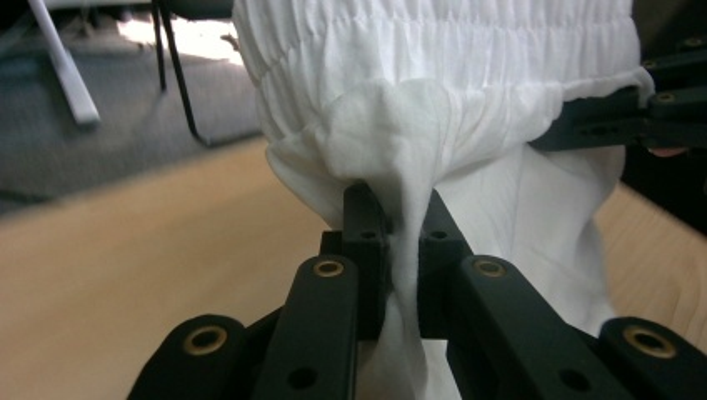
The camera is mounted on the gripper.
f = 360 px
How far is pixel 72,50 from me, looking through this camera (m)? 1.573
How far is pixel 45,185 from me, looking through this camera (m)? 1.059
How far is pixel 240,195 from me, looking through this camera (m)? 0.324
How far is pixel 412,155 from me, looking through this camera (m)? 0.087
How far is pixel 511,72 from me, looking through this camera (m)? 0.134
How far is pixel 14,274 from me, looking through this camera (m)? 0.246
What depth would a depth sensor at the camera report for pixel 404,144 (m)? 0.087
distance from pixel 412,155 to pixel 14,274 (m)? 0.299
